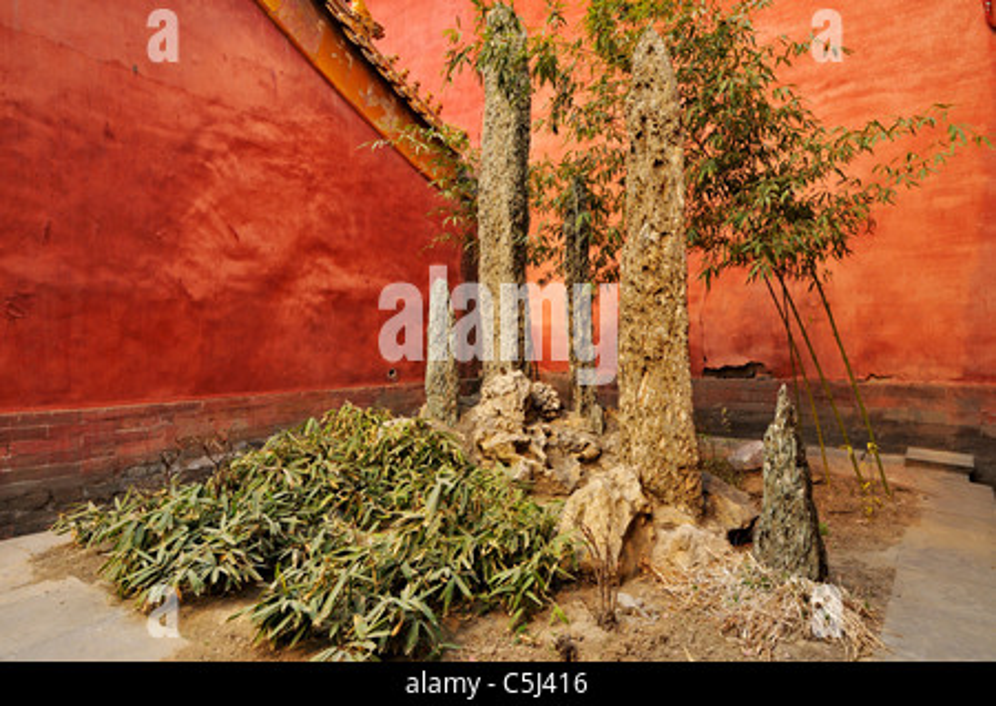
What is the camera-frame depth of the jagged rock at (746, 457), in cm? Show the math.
Edge pixels: (728, 456), (764, 456)
True size parallel to the image plane ~ 32.1 cm
Size in the image = 764 - 728 = 36 px
Focal length ~ 520 px
Depth = focal length * true size / size in the image = 520 * 32.1 / 36 = 463.7 cm
